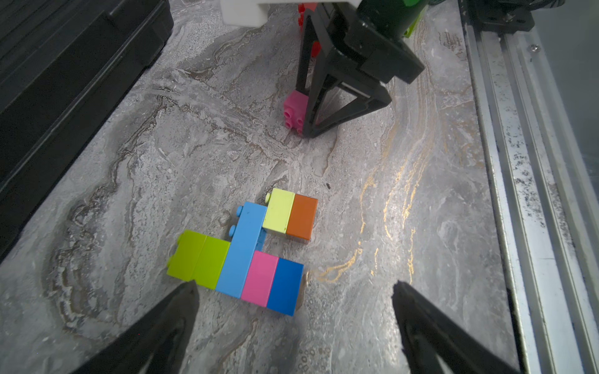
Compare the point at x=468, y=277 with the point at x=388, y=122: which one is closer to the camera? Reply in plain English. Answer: Looks like the point at x=468, y=277.
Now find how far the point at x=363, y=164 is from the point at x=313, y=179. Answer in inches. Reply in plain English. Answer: The distance is about 2.1 in.
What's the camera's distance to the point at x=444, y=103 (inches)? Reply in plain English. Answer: Approximately 9.4 in.
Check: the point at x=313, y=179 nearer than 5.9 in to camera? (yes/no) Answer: no
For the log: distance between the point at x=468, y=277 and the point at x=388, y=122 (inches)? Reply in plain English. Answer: I get 6.0 in.
